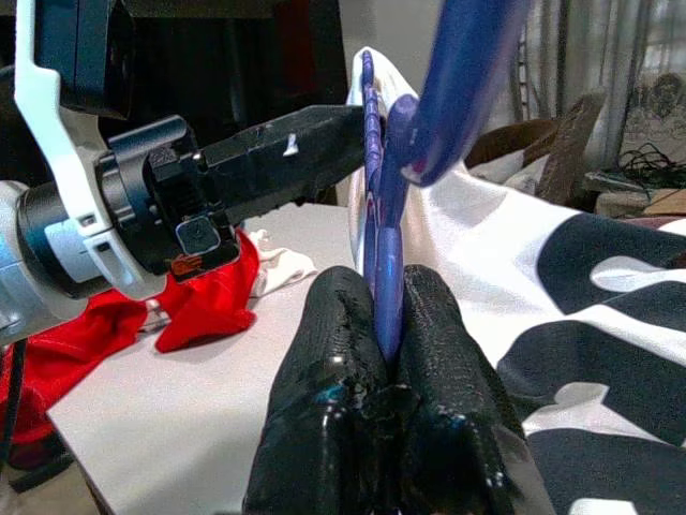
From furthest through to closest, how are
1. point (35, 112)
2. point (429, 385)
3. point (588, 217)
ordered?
point (588, 217) → point (35, 112) → point (429, 385)

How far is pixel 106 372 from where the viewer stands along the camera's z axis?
0.49 m

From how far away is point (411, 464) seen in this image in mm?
59

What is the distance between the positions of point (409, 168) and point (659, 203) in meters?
1.36

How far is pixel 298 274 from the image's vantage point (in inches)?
25.55

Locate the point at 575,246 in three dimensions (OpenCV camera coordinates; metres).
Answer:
(0.109, -0.003, 0.200)

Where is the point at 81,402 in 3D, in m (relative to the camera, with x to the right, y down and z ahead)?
(-0.260, 0.153, 0.440)

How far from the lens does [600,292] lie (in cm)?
19.6

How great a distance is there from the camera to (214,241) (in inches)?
6.44

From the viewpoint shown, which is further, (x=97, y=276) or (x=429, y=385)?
(x=97, y=276)

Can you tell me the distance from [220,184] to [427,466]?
0.443ft

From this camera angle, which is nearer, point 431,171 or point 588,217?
point 431,171

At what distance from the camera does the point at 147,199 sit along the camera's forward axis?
153 millimetres

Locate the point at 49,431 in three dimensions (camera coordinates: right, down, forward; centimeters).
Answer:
(-28.5, 17.7, 42.9)

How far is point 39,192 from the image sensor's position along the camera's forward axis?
162 mm

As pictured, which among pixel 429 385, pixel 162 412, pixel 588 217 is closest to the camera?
pixel 429 385

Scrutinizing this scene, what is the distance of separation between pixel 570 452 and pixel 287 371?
0.18 metres

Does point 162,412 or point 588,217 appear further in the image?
point 162,412

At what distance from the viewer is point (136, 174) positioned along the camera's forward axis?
154 millimetres

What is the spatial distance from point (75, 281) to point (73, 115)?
6.0cm

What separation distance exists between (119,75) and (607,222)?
8.36 inches

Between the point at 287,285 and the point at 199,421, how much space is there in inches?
10.73

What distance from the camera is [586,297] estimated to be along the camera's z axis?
198 millimetres
